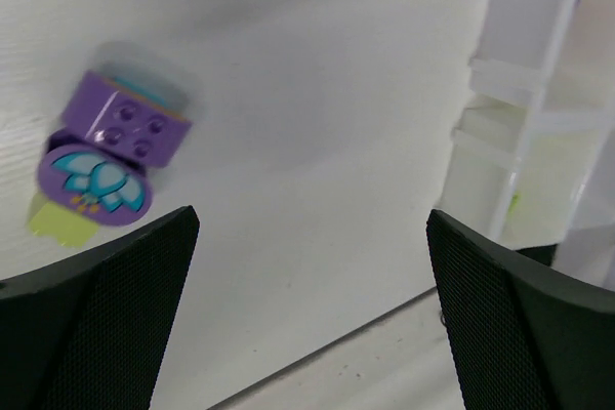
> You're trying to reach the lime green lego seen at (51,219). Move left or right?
left
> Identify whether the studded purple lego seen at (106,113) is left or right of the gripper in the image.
left
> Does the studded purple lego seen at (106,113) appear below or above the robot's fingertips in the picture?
Above.
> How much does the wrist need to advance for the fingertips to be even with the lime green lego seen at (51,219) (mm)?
36
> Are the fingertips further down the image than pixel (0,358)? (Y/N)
N.
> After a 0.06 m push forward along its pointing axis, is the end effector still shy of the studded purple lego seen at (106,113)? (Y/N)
Y.
